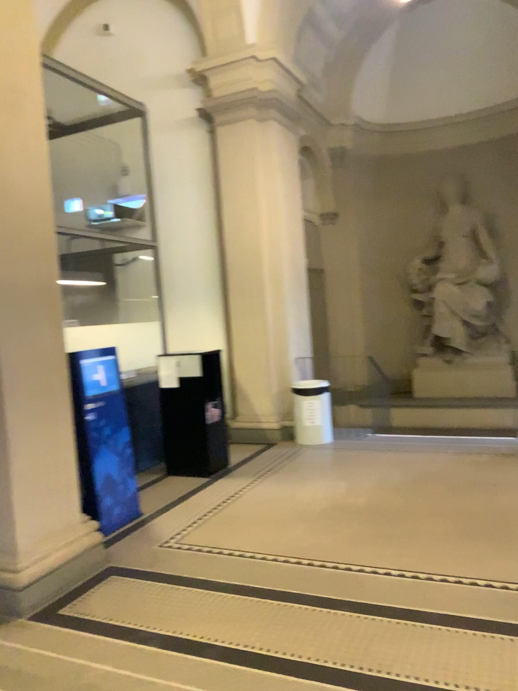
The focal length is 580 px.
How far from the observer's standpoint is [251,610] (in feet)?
9.95

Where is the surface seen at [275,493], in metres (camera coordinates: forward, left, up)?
(4.92, -0.15, -1.33)

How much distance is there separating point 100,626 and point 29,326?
1745mm

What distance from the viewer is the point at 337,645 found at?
266cm

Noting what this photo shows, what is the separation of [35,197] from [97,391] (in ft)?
4.97

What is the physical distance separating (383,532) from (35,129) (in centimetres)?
344

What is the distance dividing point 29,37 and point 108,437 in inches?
109

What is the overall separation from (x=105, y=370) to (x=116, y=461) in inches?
28.6

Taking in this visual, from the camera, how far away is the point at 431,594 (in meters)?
3.09

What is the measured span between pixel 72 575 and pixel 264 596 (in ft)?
4.08

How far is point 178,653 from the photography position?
8.82ft

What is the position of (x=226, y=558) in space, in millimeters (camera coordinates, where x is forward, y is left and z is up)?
(3691, 200, -1414)

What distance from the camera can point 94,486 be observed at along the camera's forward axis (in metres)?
4.40

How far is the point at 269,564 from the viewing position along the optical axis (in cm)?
357

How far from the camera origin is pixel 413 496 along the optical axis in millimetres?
4625

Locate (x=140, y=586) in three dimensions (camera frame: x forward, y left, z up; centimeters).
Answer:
(339, 69, -146)

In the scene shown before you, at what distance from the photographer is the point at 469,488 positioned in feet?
15.5

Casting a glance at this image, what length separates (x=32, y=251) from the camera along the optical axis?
3537mm
